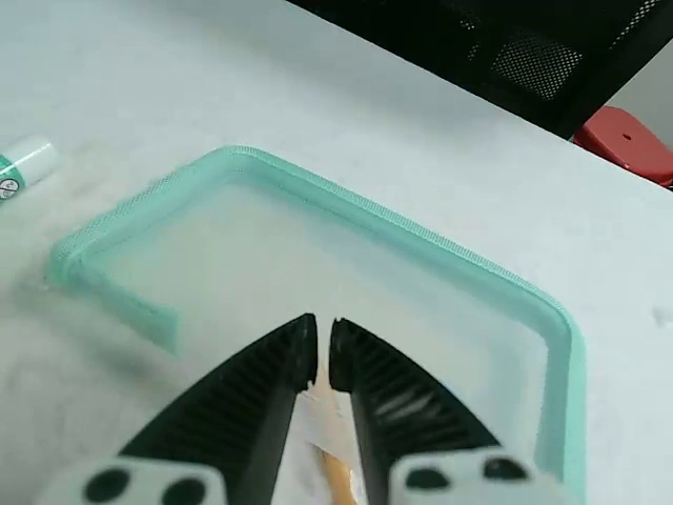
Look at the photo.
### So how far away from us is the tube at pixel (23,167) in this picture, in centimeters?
Depth: 22 centimeters.

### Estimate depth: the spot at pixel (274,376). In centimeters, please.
Estimated at 11 centimeters.

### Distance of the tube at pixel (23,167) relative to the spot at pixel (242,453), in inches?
They're about 8 inches apart.

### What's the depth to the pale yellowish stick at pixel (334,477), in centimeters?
About 19 centimeters.

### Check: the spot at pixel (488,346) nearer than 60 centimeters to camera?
yes

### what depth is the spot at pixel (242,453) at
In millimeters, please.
Roughly 84 millimeters from the viewpoint.

